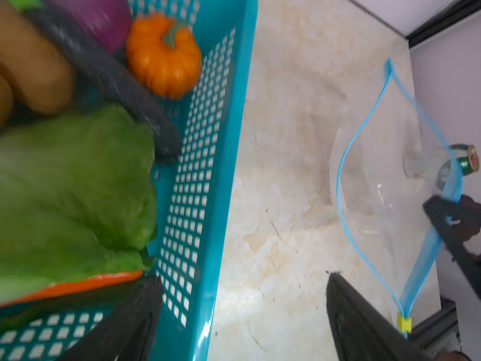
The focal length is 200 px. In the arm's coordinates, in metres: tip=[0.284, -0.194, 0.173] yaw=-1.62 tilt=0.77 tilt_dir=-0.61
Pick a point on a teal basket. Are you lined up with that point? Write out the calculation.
Teal basket: pixel (193, 183)
Where the gripper would land if lowered vertically: (198, 257)
Error right in the picture ≈ 0.003 m
Error up in the picture ≈ 0.057 m
Picture right, in the arm's axes = (cos(yaw), sin(yaw)) = (cos(-1.62), sin(-1.62)) = (-0.049, -0.999)
Picture up, in the arm's axes = (-sin(yaw), cos(yaw)) = (0.999, -0.049)
Move = error right · picture right + error up · picture up = 0.003 · (-0.049, -0.999) + 0.057 · (0.999, -0.049) = (0.057, -0.006) m
Goal = tip + move = (0.284, -0.194) + (0.057, -0.006) = (0.341, -0.200) m
Distance to move = √(0.057² + (-0.006)²) = 0.057 m
Lined up (within 0.02 m)? 0.057 ≥ 0.02, so no
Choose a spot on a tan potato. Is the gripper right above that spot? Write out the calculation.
Tan potato: pixel (5, 41)
Where the gripper would land if lowered vertically: (198, 257)
Error right in the picture ≈ -0.136 m
Error up in the picture ≈ 0.145 m
Picture right, in the arm's axes = (cos(yaw), sin(yaw)) = (cos(-1.62), sin(-1.62)) = (-0.049, -0.999)
Picture up, in the arm's axes = (-sin(yaw), cos(yaw)) = (0.999, -0.049)
Move = error right · picture right + error up · picture up = -0.136 · (-0.049, -0.999) + 0.145 · (0.999, -0.049) = (0.152, 0.129) m
Goal = tip + move = (0.284, -0.194) + (0.152, 0.129) = (0.436, -0.065) m
Distance to move = √(0.152² + 0.129²) = 0.199 m
Lined up (within 0.02 m)? 0.199 ≥ 0.02, so no
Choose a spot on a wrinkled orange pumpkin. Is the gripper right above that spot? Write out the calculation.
Wrinkled orange pumpkin: pixel (163, 51)
Where the gripper would land if lowered vertically: (198, 257)
Error right in the picture ≈ -0.030 m
Error up in the picture ≈ 0.179 m
Picture right, in the arm's axes = (cos(yaw), sin(yaw)) = (cos(-1.62), sin(-1.62)) = (-0.049, -0.999)
Picture up, in the arm's axes = (-sin(yaw), cos(yaw)) = (0.999, -0.049)
Move = error right · picture right + error up · picture up = -0.030 · (-0.049, -0.999) + 0.179 · (0.999, -0.049) = (0.180, 0.021) m
Goal = tip + move = (0.284, -0.194) + (0.180, 0.021) = (0.464, -0.173) m
Distance to move = √(0.180² + 0.021²) = 0.181 m
Lined up (within 0.02 m)? 0.181 ≥ 0.02, so no
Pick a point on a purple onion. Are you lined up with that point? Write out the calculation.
Purple onion: pixel (103, 16)
Where the gripper would land if lowered vertically: (198, 257)
Error right in the picture ≈ -0.082 m
Error up in the picture ≈ 0.191 m
Picture right, in the arm's axes = (cos(yaw), sin(yaw)) = (cos(-1.62), sin(-1.62)) = (-0.049, -0.999)
Picture up, in the arm's axes = (-sin(yaw), cos(yaw)) = (0.999, -0.049)
Move = error right · picture right + error up · picture up = -0.082 · (-0.049, -0.999) + 0.191 · (0.999, -0.049) = (0.195, 0.073) m
Goal = tip + move = (0.284, -0.194) + (0.195, 0.073) = (0.479, -0.121) m
Distance to move = √(0.195² + 0.073²) = 0.208 m
Lined up (within 0.02 m)? 0.208 ≥ 0.02, so no
